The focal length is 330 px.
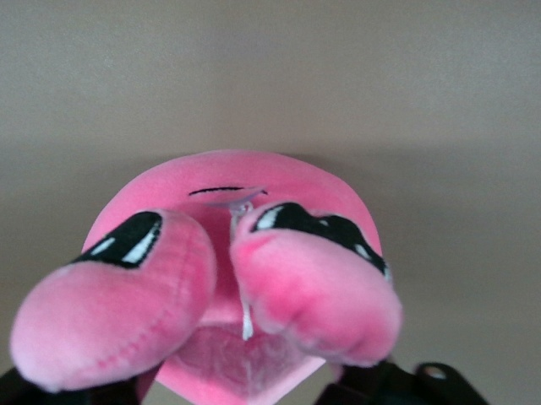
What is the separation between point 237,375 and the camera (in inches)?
5.02

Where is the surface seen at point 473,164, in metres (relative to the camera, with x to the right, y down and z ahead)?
(0.163, -0.032, 0.263)

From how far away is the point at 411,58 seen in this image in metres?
0.24

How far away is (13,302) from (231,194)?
0.857 feet

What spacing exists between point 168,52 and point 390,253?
0.778 feet

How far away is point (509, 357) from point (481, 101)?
252 millimetres

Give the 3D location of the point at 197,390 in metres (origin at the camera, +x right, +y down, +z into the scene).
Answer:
(-0.031, 0.077, 0.134)

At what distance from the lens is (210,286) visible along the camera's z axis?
9.4 cm

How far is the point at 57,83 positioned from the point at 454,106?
295mm

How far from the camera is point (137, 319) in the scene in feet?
0.25

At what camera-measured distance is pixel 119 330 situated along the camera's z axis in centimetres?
7.5

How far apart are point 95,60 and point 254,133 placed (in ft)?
0.40

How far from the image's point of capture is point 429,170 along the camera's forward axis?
0.26 meters

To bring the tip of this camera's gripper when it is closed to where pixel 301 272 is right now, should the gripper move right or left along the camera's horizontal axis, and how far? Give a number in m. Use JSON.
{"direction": "right", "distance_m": 0.018}

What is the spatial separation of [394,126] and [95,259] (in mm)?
231

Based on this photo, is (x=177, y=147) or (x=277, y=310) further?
(x=177, y=147)

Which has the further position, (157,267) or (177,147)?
(177,147)

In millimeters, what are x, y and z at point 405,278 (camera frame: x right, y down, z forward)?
(118, 67, 290)

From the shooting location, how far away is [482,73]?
0.799ft

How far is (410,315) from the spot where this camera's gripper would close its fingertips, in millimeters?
200

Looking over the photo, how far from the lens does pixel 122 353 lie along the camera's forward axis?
7.5 cm

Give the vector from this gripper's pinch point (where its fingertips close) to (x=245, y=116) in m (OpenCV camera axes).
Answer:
(-0.009, -0.126, 0.081)

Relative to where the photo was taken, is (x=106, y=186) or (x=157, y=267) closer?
(x=157, y=267)

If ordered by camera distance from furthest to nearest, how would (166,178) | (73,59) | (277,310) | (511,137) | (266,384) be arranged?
(511,137) → (73,59) → (166,178) → (266,384) → (277,310)

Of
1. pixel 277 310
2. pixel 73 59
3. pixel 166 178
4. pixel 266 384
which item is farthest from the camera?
pixel 73 59

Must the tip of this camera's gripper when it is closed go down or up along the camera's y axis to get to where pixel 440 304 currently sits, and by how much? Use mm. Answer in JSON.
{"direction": "down", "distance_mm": 33}

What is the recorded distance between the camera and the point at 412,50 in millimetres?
237
